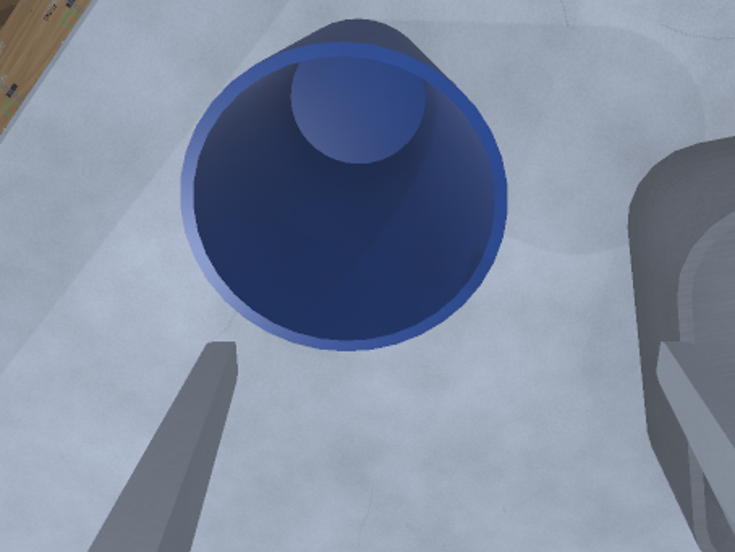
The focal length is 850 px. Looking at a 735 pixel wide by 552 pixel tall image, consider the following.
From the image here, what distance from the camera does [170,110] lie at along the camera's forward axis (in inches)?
11.83

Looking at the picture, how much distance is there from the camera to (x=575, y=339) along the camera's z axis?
335 millimetres

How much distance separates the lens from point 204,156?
19.6 centimetres

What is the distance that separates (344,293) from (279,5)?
11.3 centimetres

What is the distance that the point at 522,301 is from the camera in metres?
0.329

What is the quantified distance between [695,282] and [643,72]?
0.083 metres

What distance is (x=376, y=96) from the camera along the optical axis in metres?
0.293

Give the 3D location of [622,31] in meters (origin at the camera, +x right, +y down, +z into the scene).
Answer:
(0.086, -0.082, 0.286)

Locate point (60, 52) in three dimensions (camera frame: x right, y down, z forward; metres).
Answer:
(-0.105, -0.076, 0.293)

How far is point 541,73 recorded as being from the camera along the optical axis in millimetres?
292

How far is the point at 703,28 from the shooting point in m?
0.285

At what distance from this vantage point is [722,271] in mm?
318
